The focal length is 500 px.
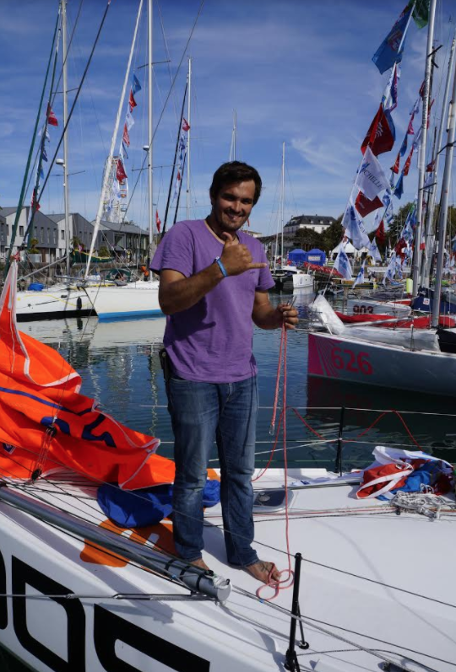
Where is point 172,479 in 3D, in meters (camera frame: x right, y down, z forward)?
(-0.34, 0.89, 3.12)

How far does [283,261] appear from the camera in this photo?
2013 inches

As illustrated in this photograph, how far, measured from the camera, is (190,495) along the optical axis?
7.35ft

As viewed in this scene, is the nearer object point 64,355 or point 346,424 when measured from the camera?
point 346,424

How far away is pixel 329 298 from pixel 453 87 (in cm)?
2855

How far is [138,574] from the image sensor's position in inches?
86.1

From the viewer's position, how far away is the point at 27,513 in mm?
2482

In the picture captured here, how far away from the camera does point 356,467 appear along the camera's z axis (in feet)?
21.7

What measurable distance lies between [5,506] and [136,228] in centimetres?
7766

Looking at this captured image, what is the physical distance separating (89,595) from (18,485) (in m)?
0.99

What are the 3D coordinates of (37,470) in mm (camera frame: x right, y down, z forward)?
(-1151, 812, 3049)

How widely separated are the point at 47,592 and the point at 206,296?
5.07 ft

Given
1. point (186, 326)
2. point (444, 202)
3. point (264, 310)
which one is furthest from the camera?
point (444, 202)

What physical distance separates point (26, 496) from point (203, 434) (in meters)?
1.25

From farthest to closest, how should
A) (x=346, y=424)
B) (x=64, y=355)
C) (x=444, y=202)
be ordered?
(x=64, y=355)
(x=444, y=202)
(x=346, y=424)

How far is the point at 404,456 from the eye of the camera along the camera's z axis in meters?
3.67

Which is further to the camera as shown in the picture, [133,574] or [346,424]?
[346,424]

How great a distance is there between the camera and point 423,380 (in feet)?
32.8

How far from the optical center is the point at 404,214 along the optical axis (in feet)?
214

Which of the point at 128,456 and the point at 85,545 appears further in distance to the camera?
the point at 128,456

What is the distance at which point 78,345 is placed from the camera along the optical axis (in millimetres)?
16422

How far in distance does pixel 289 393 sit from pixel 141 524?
27.1ft

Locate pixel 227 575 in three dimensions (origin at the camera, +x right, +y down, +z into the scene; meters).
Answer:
(0.00, 1.11, 2.33)
